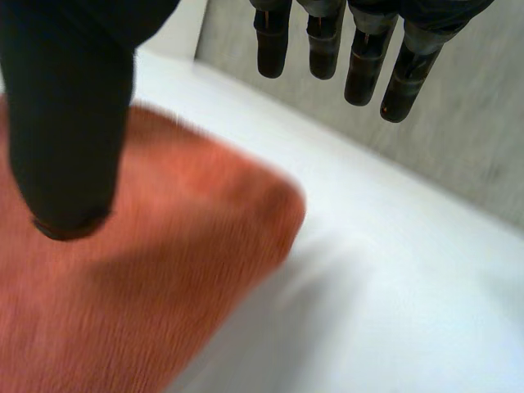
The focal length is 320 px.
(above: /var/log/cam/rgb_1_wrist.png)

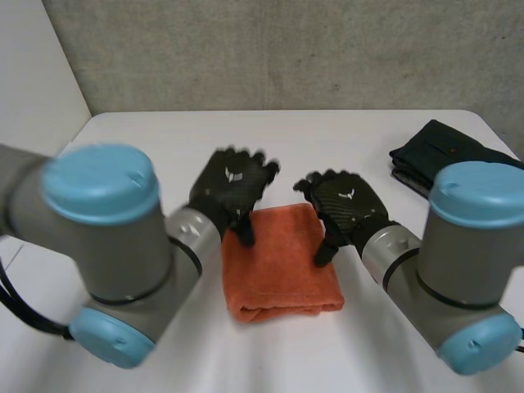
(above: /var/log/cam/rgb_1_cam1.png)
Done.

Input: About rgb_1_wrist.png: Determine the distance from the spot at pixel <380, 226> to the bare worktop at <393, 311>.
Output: approximately 5.3 in
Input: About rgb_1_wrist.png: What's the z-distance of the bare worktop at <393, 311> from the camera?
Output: approximately 9.5 in
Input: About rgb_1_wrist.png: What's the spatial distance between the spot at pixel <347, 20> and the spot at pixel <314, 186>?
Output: approximately 17.7 in
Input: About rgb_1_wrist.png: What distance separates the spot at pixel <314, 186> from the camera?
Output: approximately 15.5 in
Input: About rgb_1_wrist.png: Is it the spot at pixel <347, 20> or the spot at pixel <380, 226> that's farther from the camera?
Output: the spot at pixel <347, 20>
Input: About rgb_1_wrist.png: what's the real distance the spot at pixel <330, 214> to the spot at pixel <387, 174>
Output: approximately 10.8 in
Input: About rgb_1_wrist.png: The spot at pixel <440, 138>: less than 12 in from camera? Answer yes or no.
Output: no
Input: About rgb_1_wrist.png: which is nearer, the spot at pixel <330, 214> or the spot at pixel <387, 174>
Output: the spot at pixel <330, 214>
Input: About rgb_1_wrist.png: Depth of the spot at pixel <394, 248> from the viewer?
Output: approximately 12.9 in
